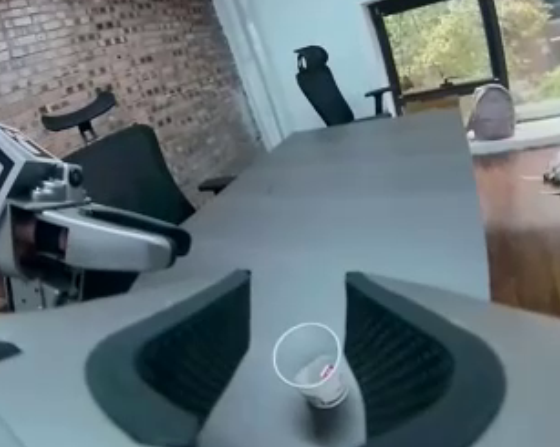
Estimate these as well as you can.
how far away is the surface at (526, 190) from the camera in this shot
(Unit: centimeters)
~126.8 cm

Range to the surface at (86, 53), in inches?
~50.4 in

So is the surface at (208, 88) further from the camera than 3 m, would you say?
No

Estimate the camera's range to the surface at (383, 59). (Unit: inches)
~71.1 in

